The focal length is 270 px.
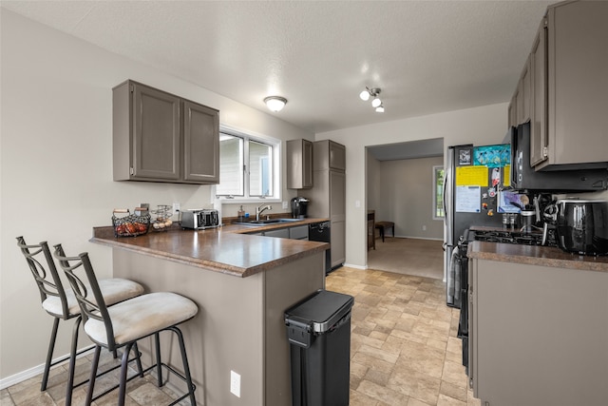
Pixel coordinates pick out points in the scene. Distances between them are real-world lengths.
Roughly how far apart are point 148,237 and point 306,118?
290 centimetres

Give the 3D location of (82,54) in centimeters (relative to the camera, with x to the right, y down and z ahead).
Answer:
(-177, -118, 212)

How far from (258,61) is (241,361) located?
237cm

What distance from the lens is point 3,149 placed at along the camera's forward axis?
5.77 feet

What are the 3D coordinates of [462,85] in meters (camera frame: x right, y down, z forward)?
(1.76, -1.31, 2.96)

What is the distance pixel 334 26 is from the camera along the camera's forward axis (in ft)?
6.42

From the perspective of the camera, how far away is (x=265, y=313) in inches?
48.6

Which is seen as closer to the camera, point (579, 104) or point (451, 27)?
point (579, 104)

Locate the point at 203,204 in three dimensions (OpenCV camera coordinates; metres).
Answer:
(-1.14, 0.02, 3.04)

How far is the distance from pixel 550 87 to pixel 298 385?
203cm

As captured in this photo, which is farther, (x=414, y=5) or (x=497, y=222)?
(x=497, y=222)

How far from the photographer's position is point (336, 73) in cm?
268

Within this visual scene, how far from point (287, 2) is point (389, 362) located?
102 inches

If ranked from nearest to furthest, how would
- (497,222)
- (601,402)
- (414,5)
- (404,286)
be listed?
(601,402)
(414,5)
(497,222)
(404,286)

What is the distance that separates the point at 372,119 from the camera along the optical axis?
13.9ft

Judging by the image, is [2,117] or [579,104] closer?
[579,104]

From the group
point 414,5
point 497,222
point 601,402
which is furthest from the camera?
point 497,222

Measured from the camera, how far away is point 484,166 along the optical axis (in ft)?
9.41

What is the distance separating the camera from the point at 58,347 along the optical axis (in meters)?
2.01

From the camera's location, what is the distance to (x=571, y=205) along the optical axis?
140cm

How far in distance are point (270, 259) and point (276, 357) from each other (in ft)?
1.63

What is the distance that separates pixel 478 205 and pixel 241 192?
9.41ft

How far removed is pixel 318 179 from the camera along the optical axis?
14.7 ft
